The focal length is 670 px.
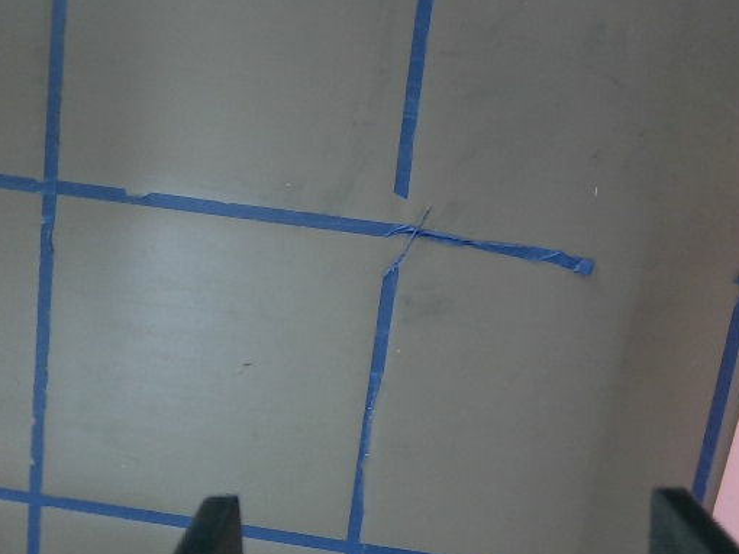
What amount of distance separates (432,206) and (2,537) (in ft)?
1.349

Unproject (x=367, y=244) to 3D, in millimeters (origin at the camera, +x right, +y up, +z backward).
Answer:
(-1, 22, -459)

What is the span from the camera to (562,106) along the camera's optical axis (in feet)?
1.416

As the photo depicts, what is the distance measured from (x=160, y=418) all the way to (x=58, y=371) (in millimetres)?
81

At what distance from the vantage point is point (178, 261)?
47.3cm

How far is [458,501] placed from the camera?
0.485 m

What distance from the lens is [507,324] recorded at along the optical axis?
460 mm

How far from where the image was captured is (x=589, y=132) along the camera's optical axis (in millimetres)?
433

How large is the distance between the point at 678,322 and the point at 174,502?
0.382 meters

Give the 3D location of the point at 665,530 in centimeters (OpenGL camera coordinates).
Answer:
(6.0, -5.2, -13.6)

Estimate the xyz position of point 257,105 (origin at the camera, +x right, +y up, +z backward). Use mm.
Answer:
(-75, 115, -449)

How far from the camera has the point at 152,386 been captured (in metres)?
0.491

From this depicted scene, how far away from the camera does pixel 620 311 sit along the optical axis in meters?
0.451

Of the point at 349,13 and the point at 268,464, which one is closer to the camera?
the point at 349,13

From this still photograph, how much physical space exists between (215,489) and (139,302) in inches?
5.81

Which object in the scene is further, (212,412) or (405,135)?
(212,412)

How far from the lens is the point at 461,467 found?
48.1 centimetres

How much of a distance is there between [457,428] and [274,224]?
192 mm

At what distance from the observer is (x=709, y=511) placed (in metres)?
0.471

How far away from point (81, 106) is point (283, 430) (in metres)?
0.263
